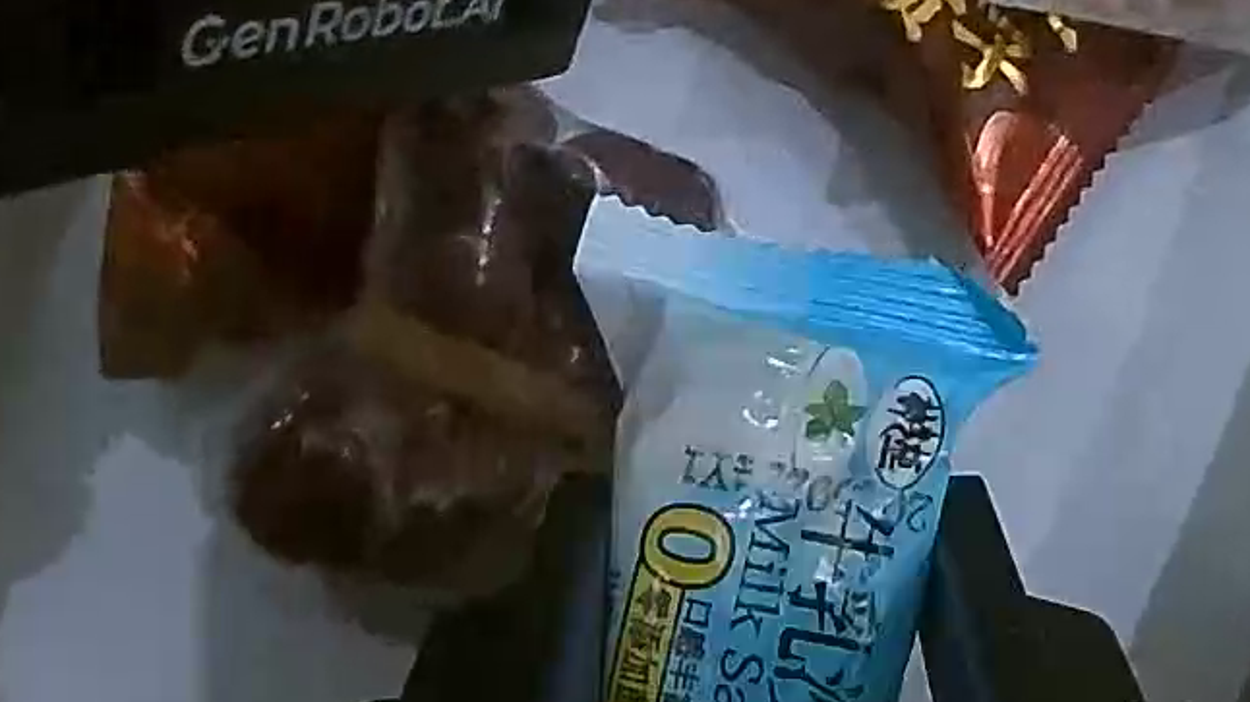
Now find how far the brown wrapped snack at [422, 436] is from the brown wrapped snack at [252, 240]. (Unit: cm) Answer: It's about 4.8 centimetres.
